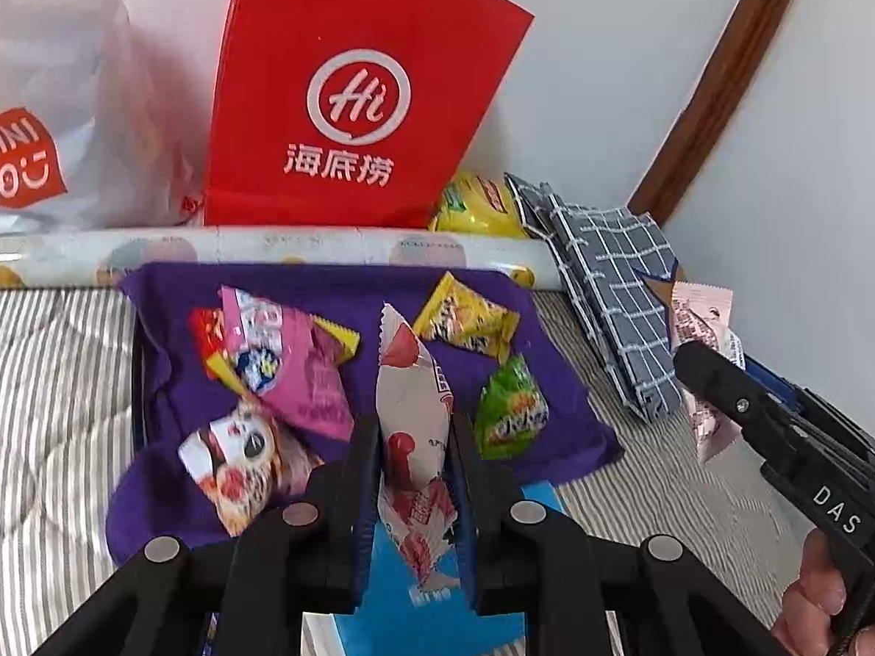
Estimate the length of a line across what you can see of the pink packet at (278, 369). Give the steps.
Physical size ≈ 5.4 cm
Opposite edges: (256, 395), (317, 327)
Size in pixels = √((317 - 256)² + (395 - 327)²) = 91 px
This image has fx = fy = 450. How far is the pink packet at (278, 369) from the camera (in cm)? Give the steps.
Distance = focal length · physical size / size in pixels = 450 · 5.4 / 91 = 26.7 cm
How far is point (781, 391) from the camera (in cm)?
15.6
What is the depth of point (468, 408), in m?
0.349
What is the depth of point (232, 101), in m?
0.300
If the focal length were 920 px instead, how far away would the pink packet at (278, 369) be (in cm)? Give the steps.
Distance = focal length · physical size / size in pixels = 920 · 5.4 / 91 = 54.6 cm
